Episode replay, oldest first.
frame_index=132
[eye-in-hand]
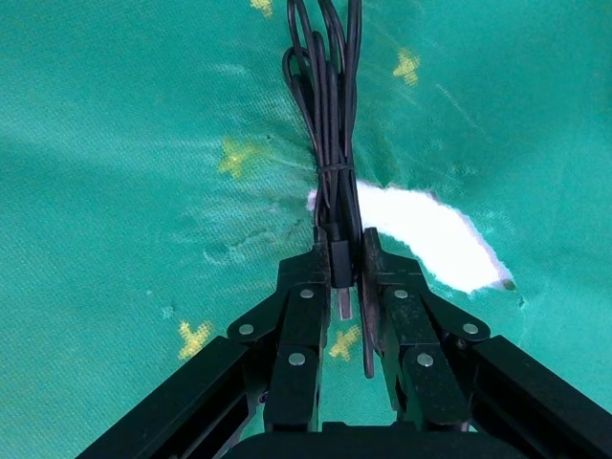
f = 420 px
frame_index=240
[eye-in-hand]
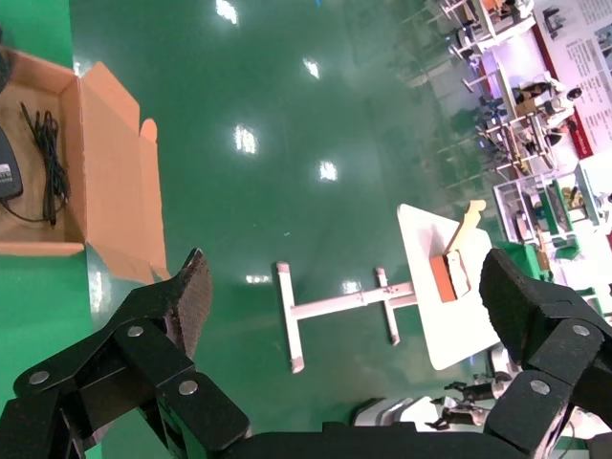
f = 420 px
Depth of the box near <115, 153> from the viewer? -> 25.2 inches
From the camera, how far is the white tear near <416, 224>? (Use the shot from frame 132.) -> 7.9 inches
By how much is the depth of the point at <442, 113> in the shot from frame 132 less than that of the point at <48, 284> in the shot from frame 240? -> 13.0 inches
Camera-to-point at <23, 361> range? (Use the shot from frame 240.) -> 19.1 inches
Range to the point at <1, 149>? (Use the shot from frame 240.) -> 20.1 inches
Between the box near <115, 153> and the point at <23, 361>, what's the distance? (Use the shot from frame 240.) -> 12.3 inches
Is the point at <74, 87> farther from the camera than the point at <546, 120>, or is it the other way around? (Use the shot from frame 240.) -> the point at <546, 120>
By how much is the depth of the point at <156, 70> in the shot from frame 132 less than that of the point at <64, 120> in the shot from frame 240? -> 16.7 inches
